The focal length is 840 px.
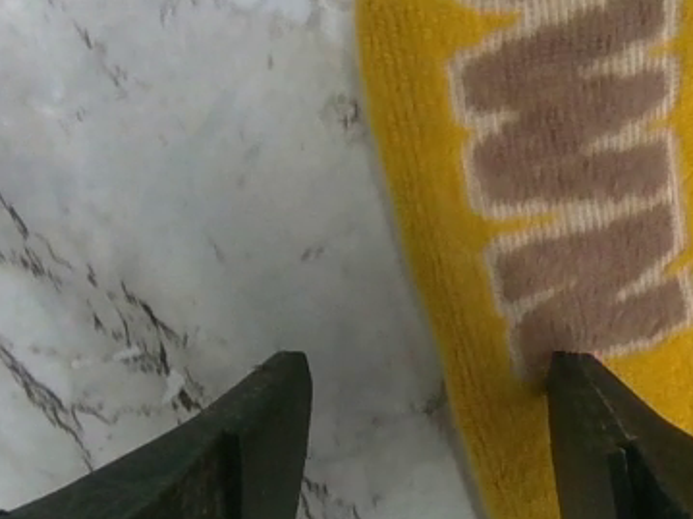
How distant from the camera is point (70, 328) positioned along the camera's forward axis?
15.2cm

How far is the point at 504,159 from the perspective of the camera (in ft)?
0.435

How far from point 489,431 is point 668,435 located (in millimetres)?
56

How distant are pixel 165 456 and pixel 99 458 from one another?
6.6 cm

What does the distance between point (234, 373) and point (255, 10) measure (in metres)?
0.064

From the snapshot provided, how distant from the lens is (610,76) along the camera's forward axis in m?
0.128

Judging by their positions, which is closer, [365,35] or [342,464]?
[365,35]

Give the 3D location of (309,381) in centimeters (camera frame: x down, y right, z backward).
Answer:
(2.1, -0.6, -14.7)

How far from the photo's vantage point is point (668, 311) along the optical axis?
0.146 meters

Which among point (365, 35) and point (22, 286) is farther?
point (22, 286)

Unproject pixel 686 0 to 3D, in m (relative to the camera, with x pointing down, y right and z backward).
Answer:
(-0.040, 0.053, -0.124)

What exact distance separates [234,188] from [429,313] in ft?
0.131

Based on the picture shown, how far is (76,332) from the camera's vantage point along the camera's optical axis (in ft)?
0.501

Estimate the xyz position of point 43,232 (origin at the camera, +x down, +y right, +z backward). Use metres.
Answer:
(-0.004, -0.049, -0.148)

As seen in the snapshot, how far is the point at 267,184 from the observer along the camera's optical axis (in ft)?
0.486

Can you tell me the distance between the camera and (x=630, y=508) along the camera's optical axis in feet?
0.271

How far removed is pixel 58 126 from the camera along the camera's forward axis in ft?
0.469

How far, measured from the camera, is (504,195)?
0.442ft

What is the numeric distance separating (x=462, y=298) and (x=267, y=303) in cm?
3.6

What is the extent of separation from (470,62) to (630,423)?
5.9 centimetres
